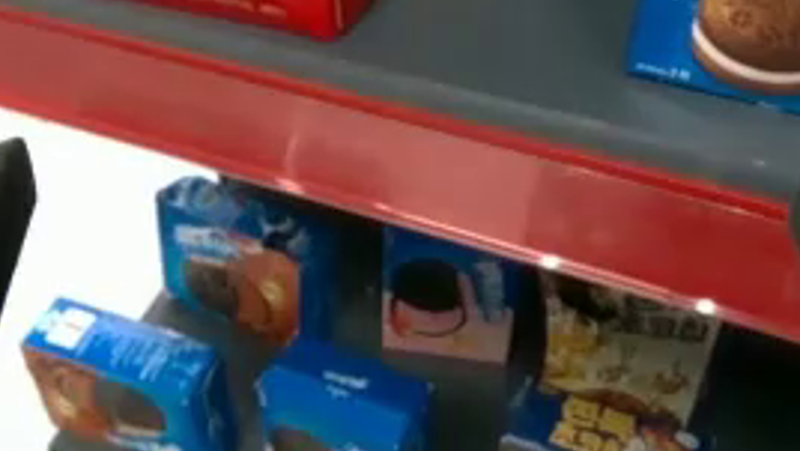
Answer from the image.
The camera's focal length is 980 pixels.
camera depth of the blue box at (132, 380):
25.3 inches
